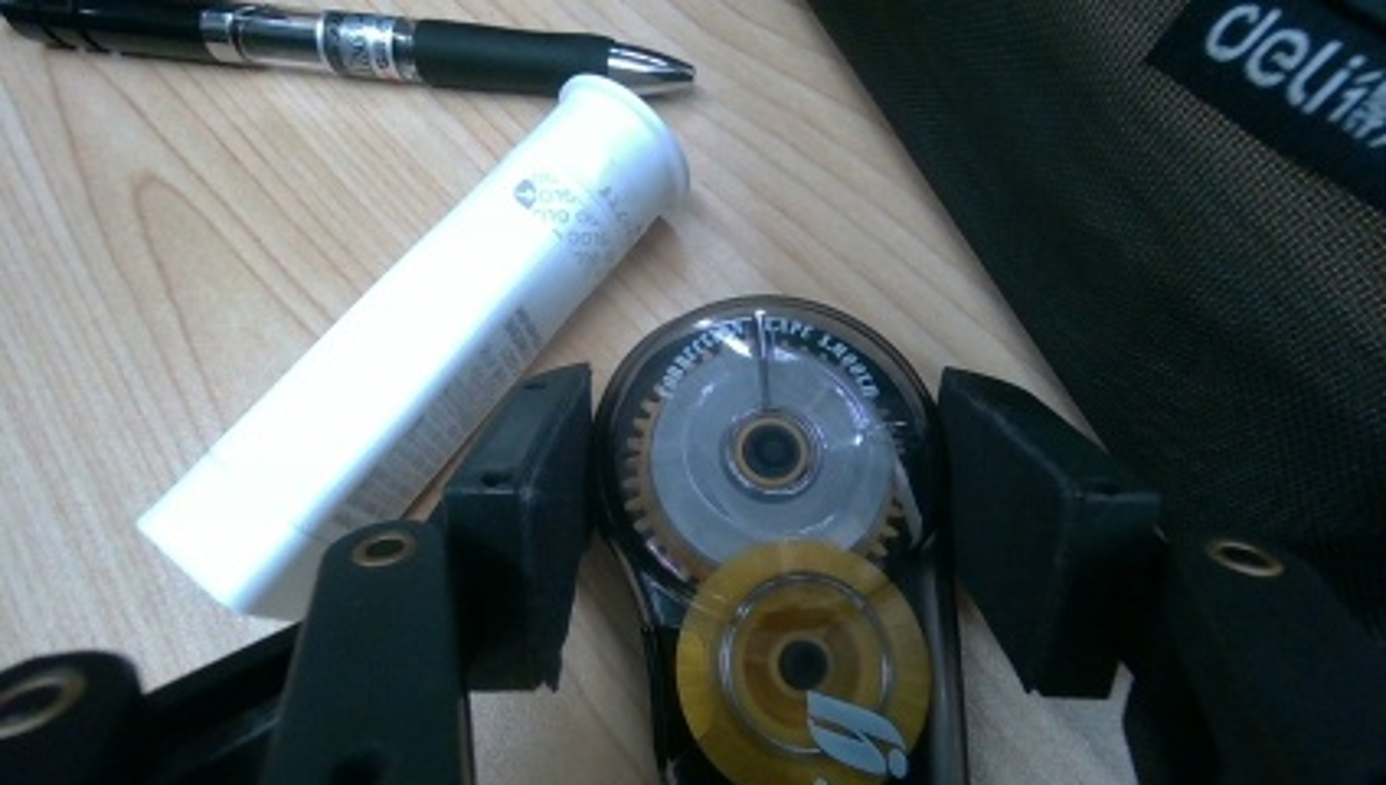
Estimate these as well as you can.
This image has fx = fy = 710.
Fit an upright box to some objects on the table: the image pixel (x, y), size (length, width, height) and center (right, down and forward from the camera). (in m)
white plastic tube: [377, 407], [0.087, 0.021, 0.025], [-0.035, -0.007, 0.105] m

